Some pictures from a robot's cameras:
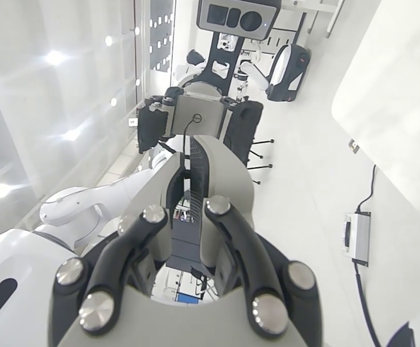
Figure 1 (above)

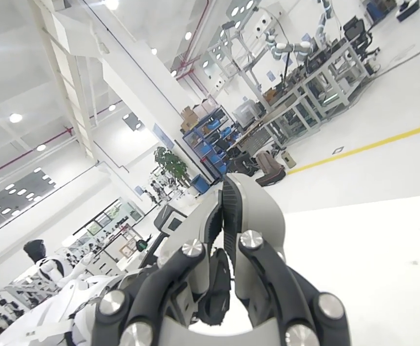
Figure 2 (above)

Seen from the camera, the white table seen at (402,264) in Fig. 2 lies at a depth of 1.1 feet.
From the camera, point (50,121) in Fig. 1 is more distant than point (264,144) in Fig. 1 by 2.9 feet.
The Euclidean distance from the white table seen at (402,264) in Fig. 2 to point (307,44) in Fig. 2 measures 13.2 feet.
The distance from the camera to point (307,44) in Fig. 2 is 11.5 feet.
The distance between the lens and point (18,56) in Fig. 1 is 12.9 feet.
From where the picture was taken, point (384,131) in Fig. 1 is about 1.3 feet away.
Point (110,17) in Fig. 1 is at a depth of 19.3 feet.
